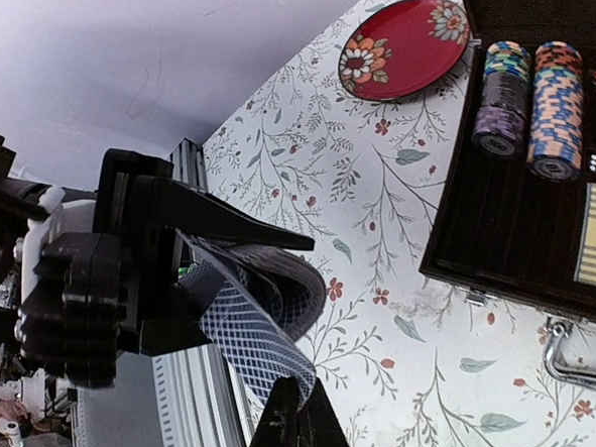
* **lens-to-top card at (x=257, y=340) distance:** 10.4 cm
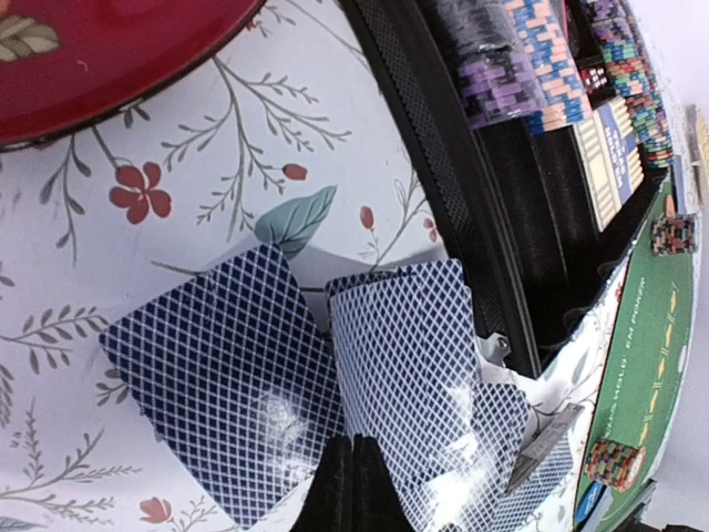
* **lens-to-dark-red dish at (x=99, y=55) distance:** 7.8 cm
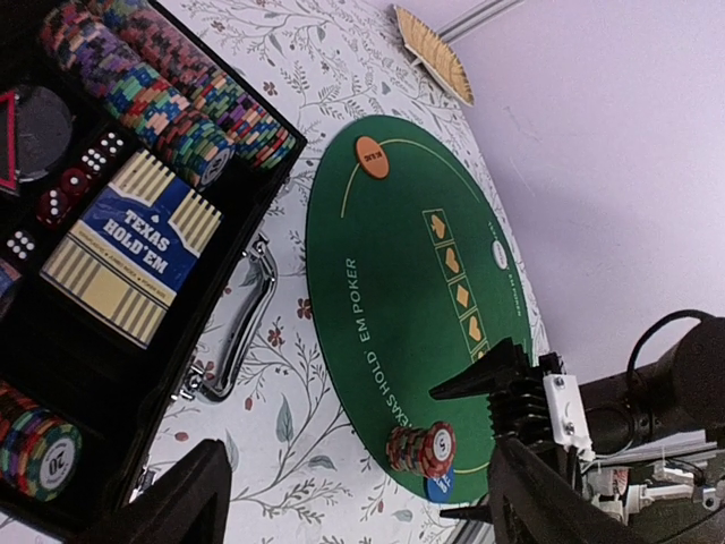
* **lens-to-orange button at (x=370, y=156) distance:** 39.5 cm
